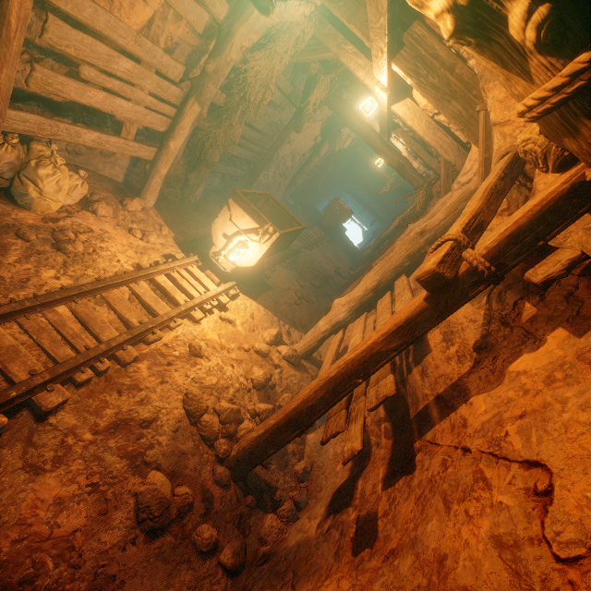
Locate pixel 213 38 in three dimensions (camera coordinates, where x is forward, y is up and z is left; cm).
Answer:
(460, 400, 127)

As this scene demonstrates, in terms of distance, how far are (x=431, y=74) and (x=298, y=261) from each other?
19.5 feet

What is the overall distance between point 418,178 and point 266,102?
4.19 metres

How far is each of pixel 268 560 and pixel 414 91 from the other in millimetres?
6421

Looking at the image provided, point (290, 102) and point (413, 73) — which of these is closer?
point (413, 73)

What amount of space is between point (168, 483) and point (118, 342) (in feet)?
4.74

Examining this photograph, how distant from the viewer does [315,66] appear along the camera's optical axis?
249 inches

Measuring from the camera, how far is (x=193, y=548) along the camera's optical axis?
2.41 meters

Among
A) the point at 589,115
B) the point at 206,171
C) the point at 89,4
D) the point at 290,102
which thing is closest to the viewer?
the point at 589,115

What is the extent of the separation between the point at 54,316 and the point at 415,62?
4.92m

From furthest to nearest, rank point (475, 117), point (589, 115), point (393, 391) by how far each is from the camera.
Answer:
point (475, 117), point (393, 391), point (589, 115)

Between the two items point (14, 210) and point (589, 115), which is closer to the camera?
point (589, 115)

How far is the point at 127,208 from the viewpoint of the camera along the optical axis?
16.9 ft

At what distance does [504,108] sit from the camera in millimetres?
2859

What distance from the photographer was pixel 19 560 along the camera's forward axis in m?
1.79

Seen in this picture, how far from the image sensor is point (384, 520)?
6.44 ft

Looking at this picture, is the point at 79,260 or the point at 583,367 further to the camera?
the point at 79,260

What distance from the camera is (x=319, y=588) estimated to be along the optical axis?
5.95 feet

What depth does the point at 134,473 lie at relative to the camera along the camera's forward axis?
2.50m

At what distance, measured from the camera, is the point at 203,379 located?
3.51 m

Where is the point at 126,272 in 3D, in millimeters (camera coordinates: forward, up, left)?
(3855, 295, 2211)

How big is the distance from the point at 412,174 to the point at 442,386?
6.58 metres

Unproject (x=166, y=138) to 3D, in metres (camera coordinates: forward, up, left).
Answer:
(4.95, 2.64, 2.16)
